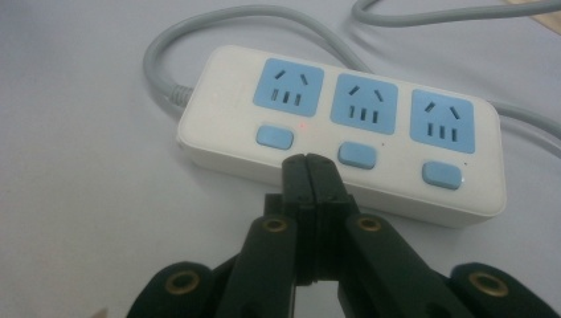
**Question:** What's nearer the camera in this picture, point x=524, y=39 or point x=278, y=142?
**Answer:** point x=278, y=142

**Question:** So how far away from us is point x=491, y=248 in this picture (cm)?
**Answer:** 15.7

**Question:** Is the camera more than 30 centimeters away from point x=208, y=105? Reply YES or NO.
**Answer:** NO

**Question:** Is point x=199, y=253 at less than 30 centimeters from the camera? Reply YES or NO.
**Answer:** YES

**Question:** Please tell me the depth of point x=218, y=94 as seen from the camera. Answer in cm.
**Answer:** 15.6

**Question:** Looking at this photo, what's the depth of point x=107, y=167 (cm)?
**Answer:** 16.8

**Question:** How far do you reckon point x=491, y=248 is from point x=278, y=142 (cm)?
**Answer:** 13.1

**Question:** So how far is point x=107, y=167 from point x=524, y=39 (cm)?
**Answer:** 31.6

